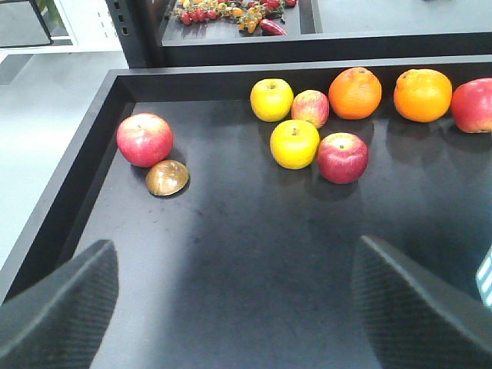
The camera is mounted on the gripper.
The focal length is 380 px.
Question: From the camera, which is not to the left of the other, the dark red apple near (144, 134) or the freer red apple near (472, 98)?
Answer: the freer red apple

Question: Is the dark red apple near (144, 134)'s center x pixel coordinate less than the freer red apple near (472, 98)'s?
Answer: yes

